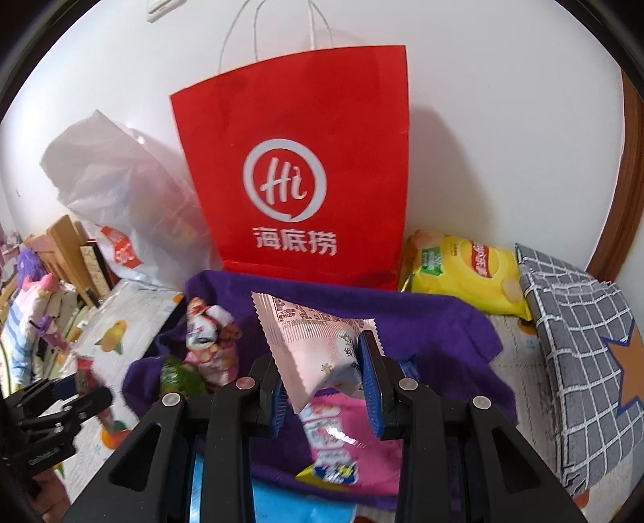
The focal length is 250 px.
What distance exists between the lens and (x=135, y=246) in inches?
10.30

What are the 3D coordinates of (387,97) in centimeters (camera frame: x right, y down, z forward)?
(4.3, -12.7, 14.2)

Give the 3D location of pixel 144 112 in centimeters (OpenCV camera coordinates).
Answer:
(-33.1, -29.3, 28.3)

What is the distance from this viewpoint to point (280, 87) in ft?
0.503

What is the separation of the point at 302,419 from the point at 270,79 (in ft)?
0.840

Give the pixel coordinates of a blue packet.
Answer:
[290,505]

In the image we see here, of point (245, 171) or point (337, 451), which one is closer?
point (337, 451)

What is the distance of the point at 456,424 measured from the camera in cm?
6.2

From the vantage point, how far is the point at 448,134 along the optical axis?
0.255 meters

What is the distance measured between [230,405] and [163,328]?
0.248 meters

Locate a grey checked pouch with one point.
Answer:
(580, 342)

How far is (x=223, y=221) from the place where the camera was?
0.264 meters

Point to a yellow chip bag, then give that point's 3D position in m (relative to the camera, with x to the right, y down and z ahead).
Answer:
(462, 274), at (0.160, 0.000, 0.263)

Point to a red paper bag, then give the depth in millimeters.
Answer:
[305,169], 201 millimeters

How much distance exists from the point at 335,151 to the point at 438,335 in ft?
0.644

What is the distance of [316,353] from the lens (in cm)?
9.1

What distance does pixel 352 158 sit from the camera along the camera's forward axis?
0.183 m

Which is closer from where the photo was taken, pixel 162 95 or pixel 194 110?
pixel 194 110

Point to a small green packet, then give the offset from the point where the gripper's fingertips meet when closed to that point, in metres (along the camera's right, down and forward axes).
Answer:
(181, 376), offset (-0.132, 0.055, 0.051)

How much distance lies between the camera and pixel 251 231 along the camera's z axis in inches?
10.37

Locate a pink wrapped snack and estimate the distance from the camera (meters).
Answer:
(342,438), 0.129 meters

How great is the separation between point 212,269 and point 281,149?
0.707ft
